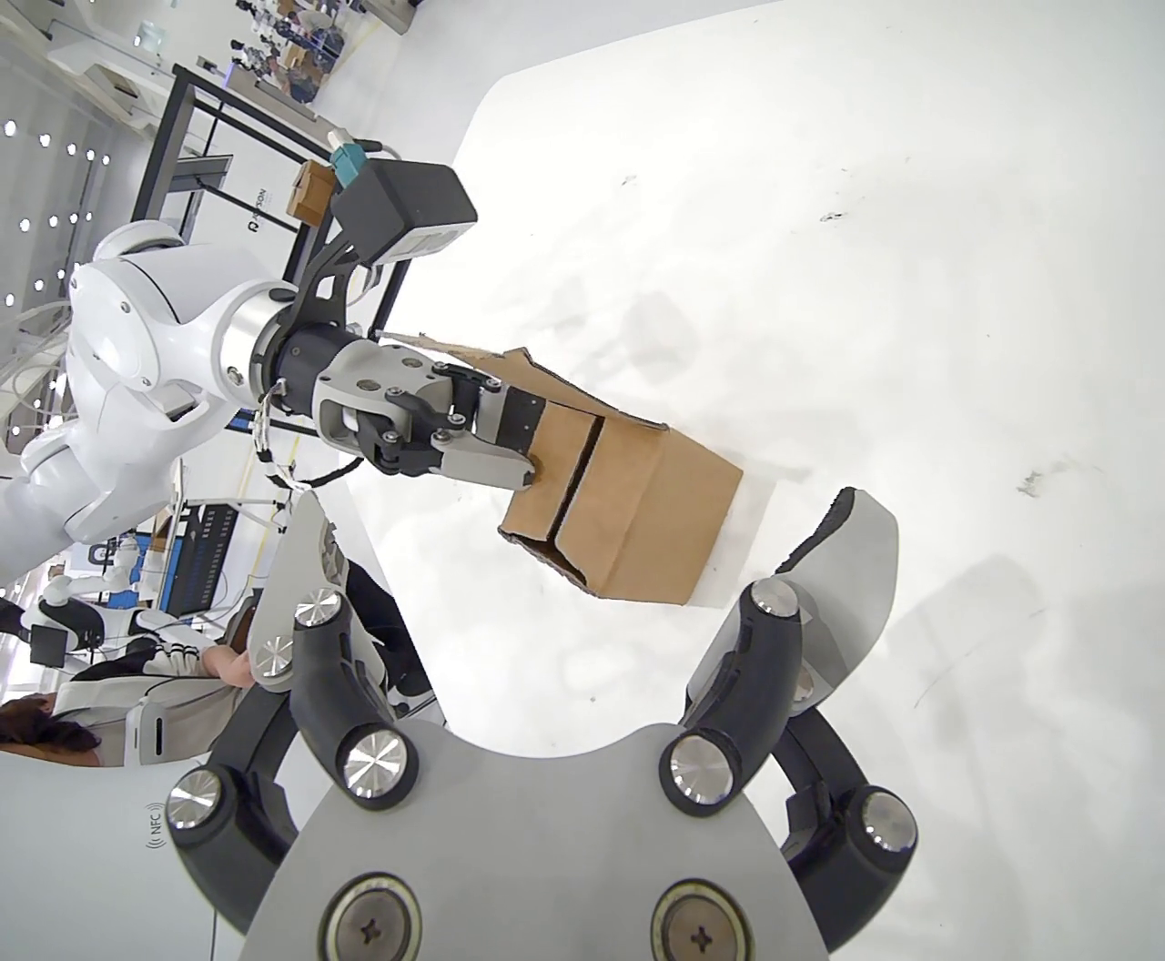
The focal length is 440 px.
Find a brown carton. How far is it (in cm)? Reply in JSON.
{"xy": [309, 201], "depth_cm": 112.8}
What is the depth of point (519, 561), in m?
0.351
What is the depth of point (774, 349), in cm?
23.4
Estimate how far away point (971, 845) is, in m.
0.137
